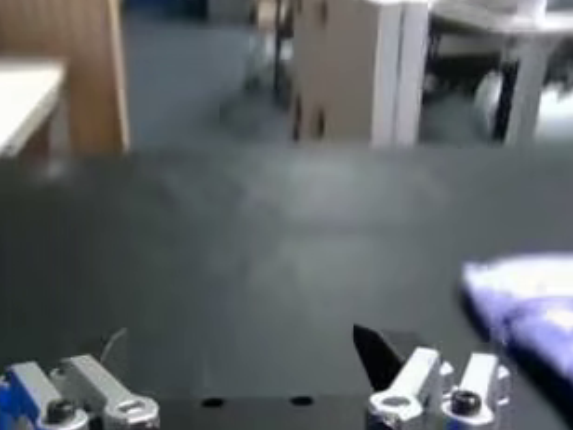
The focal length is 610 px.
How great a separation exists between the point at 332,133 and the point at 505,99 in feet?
4.087

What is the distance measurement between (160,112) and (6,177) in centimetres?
297.3

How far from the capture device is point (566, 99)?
3.049 meters

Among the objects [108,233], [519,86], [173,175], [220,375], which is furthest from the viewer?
[519,86]

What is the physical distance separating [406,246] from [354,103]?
100.6 centimetres

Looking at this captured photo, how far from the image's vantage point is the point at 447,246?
0.524 metres

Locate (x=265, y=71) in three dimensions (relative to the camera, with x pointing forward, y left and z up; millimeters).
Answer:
(4002, 148, 941)

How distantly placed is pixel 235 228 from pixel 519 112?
137.7cm

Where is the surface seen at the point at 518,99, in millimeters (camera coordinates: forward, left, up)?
(1704, -616, 311)

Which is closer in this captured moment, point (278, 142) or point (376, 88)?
point (376, 88)

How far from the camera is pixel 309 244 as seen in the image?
518mm

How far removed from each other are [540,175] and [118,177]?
0.439m

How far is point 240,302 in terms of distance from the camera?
44.2 cm

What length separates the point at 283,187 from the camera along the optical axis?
61.8 centimetres

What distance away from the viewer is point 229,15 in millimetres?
6093

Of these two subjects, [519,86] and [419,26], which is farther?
[519,86]

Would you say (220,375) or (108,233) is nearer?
(220,375)

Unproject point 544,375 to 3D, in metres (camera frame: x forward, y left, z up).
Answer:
(0.386, -0.153, -0.095)

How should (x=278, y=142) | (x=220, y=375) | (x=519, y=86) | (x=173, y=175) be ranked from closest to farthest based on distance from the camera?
(x=220, y=375)
(x=173, y=175)
(x=519, y=86)
(x=278, y=142)

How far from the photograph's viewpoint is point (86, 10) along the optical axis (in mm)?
1115

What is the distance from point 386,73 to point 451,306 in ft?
3.142

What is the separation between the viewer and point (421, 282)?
0.476 meters

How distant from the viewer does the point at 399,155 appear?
70.0cm
